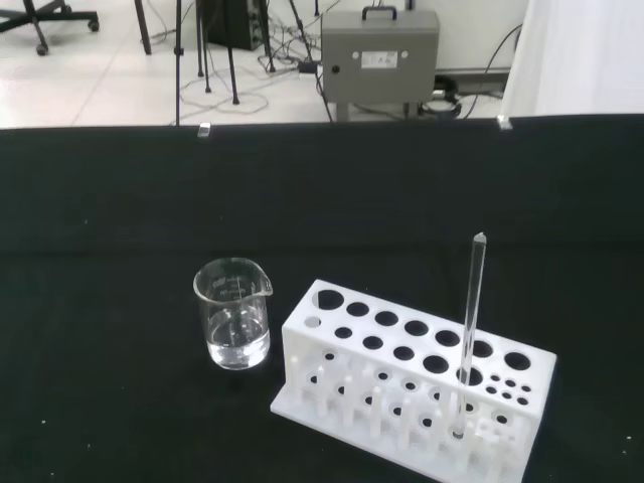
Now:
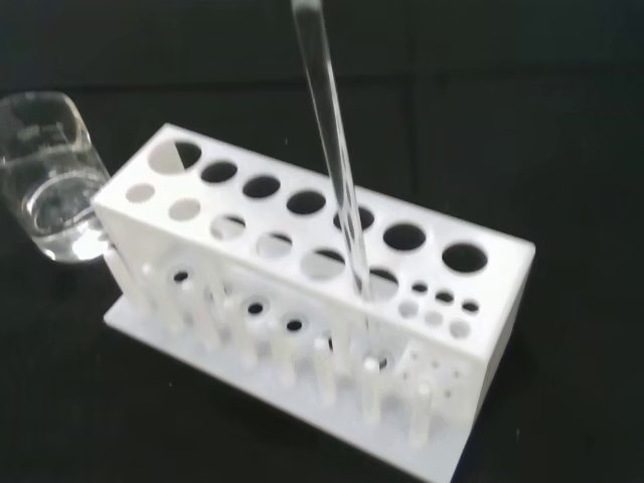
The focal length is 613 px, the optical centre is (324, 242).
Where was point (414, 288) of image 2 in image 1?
[492, 378]
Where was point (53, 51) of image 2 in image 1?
[187, 223]
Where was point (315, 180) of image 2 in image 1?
[418, 314]
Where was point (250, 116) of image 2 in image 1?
[339, 271]
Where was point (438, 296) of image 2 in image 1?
[506, 382]
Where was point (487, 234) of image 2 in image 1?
[527, 348]
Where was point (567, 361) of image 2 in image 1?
[576, 432]
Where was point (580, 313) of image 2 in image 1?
[580, 403]
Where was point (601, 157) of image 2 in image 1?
[580, 303]
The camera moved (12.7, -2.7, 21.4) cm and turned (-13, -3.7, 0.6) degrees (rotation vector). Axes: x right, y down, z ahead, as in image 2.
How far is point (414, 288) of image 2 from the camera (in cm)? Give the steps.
Same point in image 1: (492, 378)
Lens distortion: small
Without the rotation = (492, 378) rotated by (13, 3.7, -0.6) degrees = (532, 236)
Disparity in x = 532 - 414 = 118 px
Pixels from centre = 532 - 324 = 208 px
Depth = (focal length · move right - pixels from centre · move ahead) / disparity = (613 · 12.7 - 208 · 21.4) / 118 = (7785.1 - 4451.2) / 118 = 3333.9 / 118 = 28.3 cm
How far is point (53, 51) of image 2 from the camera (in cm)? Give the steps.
Same point in image 1: (187, 223)
Lens distortion: small
Without the rotation = (187, 223) rotated by (13, 3.7, -0.6) degrees = (223, 83)
Disparity in x = 223 - 53 = 170 px
Pixels from centre = 223 - 324 = -101 px
Depth = (focal length · move right - pixels from centre · move ahead) / disparity = (613 · 12.7 - (-101) · 21.4) / 170 = (7785.1 - (-2161.4)) / 170 = 9946.5 / 170 = 58.5 cm
